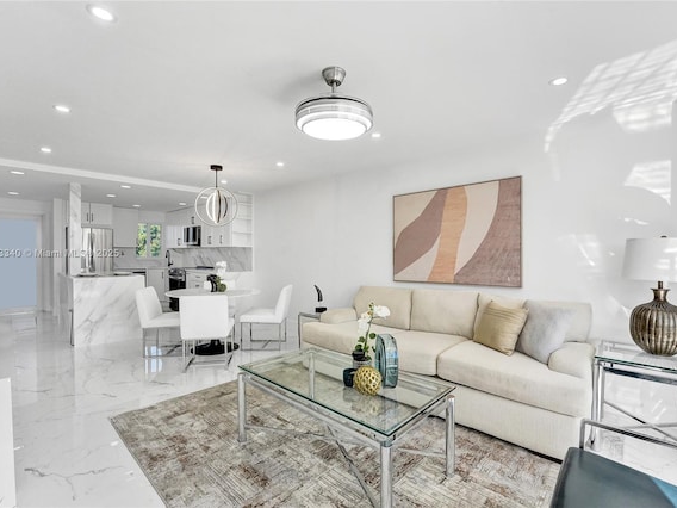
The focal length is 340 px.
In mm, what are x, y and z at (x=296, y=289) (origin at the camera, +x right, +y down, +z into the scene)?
(-679, 571, 5503)

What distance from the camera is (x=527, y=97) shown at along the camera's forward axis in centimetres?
239

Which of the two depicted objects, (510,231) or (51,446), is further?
(510,231)

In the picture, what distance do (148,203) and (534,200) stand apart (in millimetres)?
6962

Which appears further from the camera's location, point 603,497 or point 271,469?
point 271,469

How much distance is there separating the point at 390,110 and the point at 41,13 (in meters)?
2.07

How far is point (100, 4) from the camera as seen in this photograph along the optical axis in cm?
154

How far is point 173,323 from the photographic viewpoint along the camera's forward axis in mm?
4072

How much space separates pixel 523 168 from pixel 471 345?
5.68 feet

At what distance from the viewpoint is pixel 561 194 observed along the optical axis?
9.61 feet

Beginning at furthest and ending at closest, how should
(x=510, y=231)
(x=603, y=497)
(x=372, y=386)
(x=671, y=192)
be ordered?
(x=510, y=231)
(x=671, y=192)
(x=372, y=386)
(x=603, y=497)

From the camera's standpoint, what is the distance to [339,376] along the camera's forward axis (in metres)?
2.21

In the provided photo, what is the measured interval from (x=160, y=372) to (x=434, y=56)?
3784 millimetres

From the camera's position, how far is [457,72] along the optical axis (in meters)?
2.07

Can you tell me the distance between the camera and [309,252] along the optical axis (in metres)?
5.28

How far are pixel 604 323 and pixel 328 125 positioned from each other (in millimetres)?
2694

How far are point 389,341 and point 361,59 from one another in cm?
166

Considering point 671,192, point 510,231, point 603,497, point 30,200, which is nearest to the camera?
point 603,497

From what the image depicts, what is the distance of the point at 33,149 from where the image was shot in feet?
12.1

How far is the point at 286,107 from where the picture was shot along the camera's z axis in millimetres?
2624

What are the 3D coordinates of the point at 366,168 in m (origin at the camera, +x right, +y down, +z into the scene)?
(0.37, -1.12, 4.40)

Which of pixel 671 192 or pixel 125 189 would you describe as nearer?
pixel 671 192

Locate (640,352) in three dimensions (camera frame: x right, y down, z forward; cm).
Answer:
(203, 66, 220)
